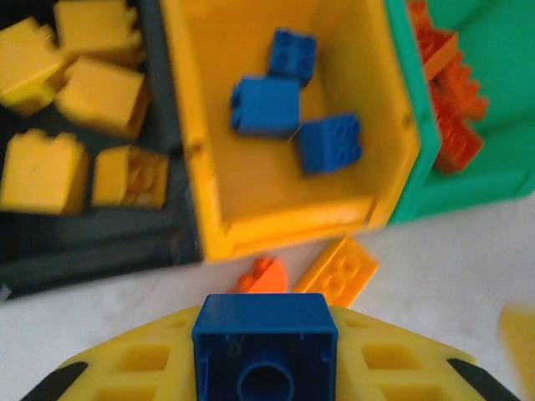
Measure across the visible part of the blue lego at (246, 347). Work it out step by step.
Actual size ≈ 3.1 cm
Edges: (194, 347), (336, 347)
Apparent size = 336 - 194 = 142 px
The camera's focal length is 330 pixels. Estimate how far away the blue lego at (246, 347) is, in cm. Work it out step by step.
Distance from the camera = focal length × actual size / apparent size = 330 × 3.1 / 142 = 7.2 cm
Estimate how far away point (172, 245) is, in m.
0.18
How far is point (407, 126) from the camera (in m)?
0.18
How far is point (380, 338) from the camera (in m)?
0.07
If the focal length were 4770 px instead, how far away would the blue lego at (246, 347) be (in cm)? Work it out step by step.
Distance from the camera = focal length × actual size / apparent size = 4770 × 3.1 / 142 = 104.1 cm
